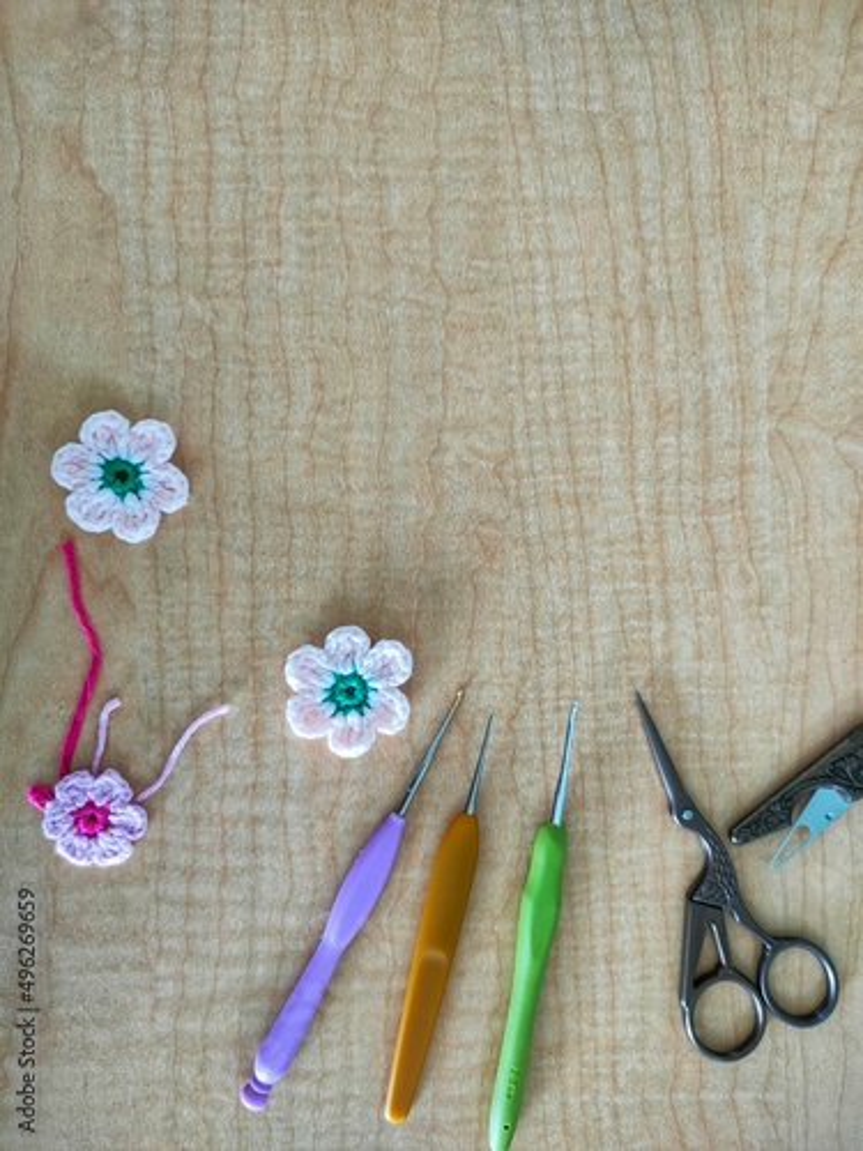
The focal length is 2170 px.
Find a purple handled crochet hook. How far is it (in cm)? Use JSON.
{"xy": [337, 938], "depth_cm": 66.4}
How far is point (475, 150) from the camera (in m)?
0.680
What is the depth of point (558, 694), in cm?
68.1
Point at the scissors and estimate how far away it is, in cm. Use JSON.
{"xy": [709, 919], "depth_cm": 67.8}
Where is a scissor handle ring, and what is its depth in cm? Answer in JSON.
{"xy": [755, 1023], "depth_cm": 68.3}
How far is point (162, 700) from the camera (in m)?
0.671
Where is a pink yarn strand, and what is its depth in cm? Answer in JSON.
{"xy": [93, 659], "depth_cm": 66.9}
